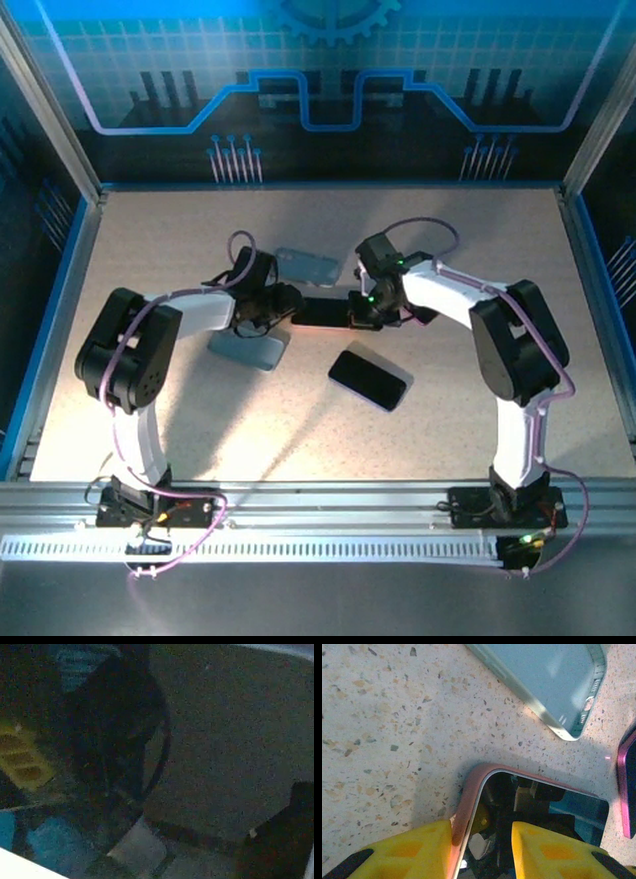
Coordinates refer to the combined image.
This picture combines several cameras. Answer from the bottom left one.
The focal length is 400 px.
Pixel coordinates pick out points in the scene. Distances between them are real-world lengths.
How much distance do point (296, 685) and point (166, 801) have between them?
0.142ft

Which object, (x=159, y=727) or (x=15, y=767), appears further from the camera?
(x=15, y=767)

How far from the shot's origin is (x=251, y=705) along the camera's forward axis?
8.8cm

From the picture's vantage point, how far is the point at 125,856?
116 millimetres

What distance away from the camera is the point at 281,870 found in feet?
0.301

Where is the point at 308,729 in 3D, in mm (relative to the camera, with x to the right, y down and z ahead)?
(32, -7, 83)

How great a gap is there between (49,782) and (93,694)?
0.031 m

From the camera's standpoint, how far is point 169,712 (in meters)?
0.099

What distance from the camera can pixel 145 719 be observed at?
103mm

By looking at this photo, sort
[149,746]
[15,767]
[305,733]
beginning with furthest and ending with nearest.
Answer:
[15,767], [149,746], [305,733]

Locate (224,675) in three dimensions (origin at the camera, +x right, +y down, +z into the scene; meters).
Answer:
(0.015, -0.019, 0.090)

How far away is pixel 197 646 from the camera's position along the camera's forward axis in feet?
0.307

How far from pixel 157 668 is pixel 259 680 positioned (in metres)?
0.025

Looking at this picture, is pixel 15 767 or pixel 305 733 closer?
pixel 305 733

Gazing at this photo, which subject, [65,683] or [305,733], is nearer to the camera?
[305,733]

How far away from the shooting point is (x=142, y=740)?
0.104 m

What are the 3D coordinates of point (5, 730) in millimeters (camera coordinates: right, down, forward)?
(-43, -8, 124)

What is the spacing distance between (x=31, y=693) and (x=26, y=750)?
1.7cm

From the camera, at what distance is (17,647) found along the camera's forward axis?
0.117 metres

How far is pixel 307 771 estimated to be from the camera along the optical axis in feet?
0.277

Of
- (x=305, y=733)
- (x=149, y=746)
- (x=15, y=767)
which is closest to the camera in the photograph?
(x=305, y=733)

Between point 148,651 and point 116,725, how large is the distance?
2.0 centimetres
